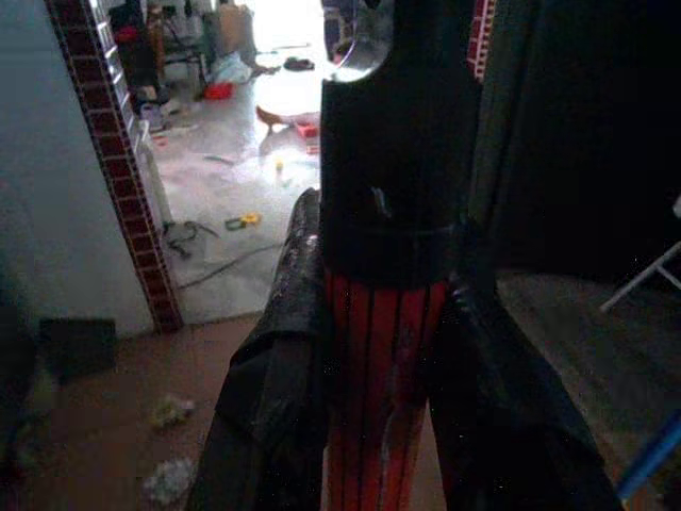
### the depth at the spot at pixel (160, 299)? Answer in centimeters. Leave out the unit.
117.6

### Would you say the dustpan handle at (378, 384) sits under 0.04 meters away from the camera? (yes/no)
no

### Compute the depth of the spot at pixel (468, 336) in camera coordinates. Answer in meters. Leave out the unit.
0.065

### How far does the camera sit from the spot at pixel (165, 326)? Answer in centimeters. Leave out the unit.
123.0

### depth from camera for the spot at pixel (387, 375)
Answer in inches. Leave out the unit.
2.9

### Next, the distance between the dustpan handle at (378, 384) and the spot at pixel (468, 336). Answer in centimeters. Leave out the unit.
1.9

